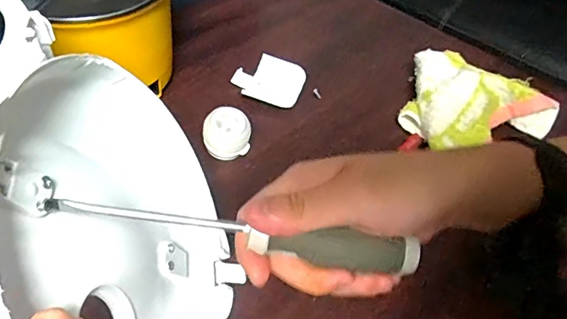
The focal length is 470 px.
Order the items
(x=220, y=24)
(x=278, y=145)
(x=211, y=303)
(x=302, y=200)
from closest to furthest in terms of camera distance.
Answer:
(x=302, y=200) < (x=211, y=303) < (x=278, y=145) < (x=220, y=24)

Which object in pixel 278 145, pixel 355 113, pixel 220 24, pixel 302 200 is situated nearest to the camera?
pixel 302 200

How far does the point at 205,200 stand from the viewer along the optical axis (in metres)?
0.376

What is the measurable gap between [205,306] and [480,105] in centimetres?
33.8

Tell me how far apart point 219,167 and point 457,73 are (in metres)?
0.280

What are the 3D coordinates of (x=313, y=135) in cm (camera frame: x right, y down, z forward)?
(3.2, -2.6, 50.9)

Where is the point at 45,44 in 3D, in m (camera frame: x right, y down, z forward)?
(-0.151, -0.072, 0.286)

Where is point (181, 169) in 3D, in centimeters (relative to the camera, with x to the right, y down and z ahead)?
(-8.0, 0.8, 36.4)

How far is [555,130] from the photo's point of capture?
0.525 m

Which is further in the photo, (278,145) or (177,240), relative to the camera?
(278,145)

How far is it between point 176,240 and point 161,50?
0.225m

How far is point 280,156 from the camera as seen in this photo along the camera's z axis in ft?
1.580

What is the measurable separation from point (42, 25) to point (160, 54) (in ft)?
0.706

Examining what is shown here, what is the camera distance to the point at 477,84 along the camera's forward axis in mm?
493

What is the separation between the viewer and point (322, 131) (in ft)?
1.691

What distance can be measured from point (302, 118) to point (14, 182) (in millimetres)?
340

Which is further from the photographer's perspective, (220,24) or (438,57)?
(220,24)

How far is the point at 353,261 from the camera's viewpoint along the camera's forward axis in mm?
246

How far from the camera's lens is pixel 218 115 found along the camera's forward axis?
45.2cm

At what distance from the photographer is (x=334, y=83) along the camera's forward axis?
57.9 centimetres

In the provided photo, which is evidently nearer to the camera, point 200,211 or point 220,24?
point 200,211

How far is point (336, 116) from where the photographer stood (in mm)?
534

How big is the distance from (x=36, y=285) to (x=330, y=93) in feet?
1.333
